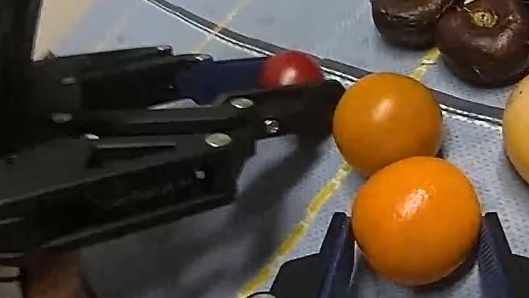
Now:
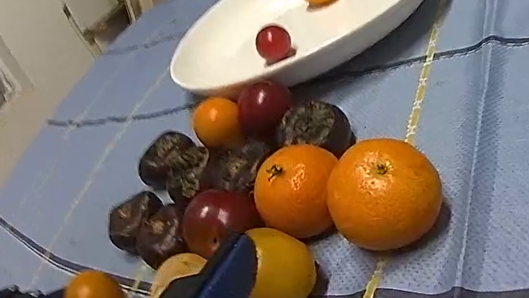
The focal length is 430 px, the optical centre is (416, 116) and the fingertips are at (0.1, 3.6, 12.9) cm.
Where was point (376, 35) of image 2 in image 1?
out of view
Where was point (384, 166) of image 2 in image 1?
out of view
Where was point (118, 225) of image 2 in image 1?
[392, 3]
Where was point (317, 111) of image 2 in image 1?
out of view
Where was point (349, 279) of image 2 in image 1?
out of view
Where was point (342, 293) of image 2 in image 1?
out of view
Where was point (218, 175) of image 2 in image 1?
out of view
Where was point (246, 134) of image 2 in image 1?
out of view
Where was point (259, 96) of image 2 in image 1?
out of view
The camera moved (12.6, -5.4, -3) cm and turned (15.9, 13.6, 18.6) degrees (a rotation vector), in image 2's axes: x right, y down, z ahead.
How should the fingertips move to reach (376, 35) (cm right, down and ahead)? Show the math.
Match in image 1: out of view, so can't triangulate
Depth by eye ≈ 27.2 cm
Right of the camera = (x − centre x) × depth ÷ focal length = (376 − 416) × 27.2 ÷ 430 = -2.5 cm
Down from the camera = (y − centre y) × depth ÷ focal length = (35 − 116) × 27.2 ÷ 430 = -5.1 cm
From the fingertips = (right, down, depth) − fingertips = (-2.5, -5.1, 27.2) − (0.1, 3.6, 12.9) = (-2.6, -8.7, 14.3) cm
Between the fingers? no
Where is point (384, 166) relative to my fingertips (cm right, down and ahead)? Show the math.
Match in image 1: out of view, so can't triangulate
Depth by eye ≈ 16.1 cm
Right of the camera = (x − centre x) × depth ÷ focal length = (384 − 416) × 16.1 ÷ 430 = -1.2 cm
Down from the camera = (y − centre y) × depth ÷ focal length = (166 − 116) × 16.1 ÷ 430 = 1.9 cm
From the fingertips = (right, down, depth) − fingertips = (-1.2, 1.9, 16.1) − (0.1, 3.6, 12.9) = (-1.3, -1.7, 3.2) cm
Between the fingers? no
